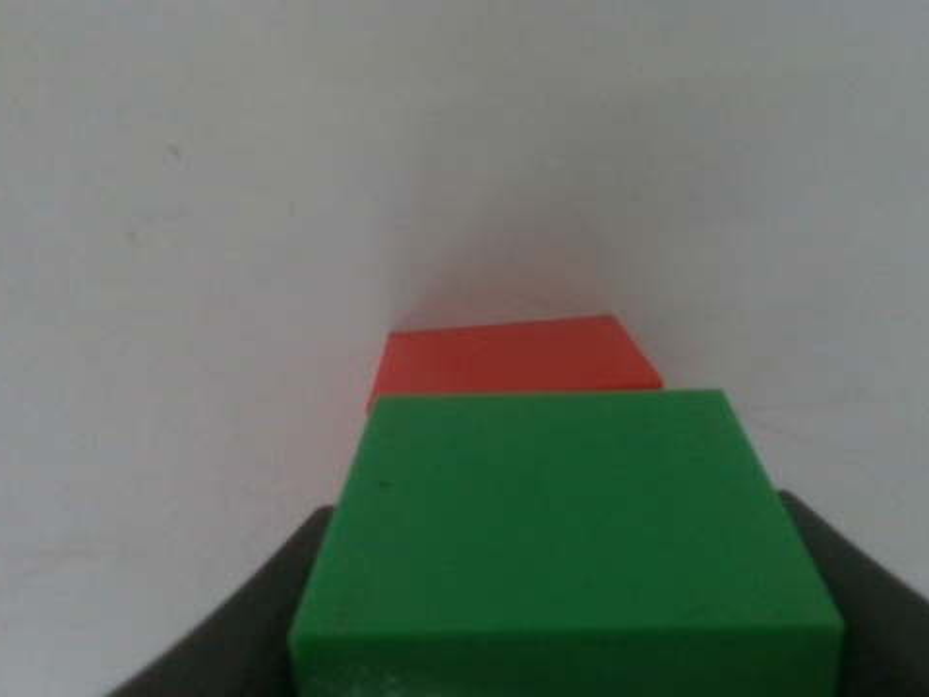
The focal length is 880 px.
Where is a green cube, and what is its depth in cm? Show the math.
Location: (562, 554)
Edge pixels: (324, 544), (800, 544)
Size in the image = 800 - 324 = 476 px
Real size ≈ 5.1 cm
Depth = focal length × real size / size in the image = 880 × 5.1 / 476 = 9.4 cm
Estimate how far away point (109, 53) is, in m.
0.17
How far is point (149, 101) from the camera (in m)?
0.17
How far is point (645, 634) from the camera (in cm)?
8.0
